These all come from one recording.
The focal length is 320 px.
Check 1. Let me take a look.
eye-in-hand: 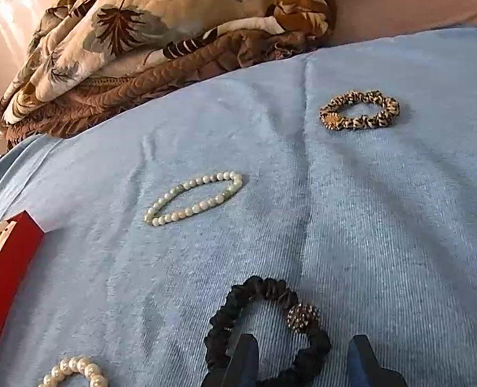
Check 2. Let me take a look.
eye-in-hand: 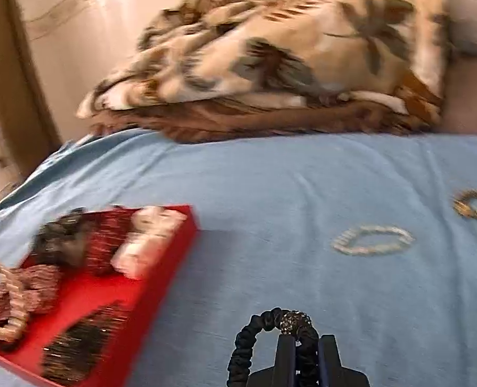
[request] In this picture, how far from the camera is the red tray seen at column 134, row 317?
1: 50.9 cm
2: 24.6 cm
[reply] 2
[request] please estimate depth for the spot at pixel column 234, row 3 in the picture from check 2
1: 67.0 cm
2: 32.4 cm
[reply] 1
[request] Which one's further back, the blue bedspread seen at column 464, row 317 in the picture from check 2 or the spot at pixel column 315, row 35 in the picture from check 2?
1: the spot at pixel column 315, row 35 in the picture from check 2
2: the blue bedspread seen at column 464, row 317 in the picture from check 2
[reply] 1
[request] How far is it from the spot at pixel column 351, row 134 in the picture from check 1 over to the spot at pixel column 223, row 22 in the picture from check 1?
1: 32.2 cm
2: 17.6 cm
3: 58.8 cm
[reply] 1
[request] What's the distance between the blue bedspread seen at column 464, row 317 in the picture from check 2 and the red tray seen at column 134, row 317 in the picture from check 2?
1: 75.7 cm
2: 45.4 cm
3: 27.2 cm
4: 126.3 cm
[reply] 3
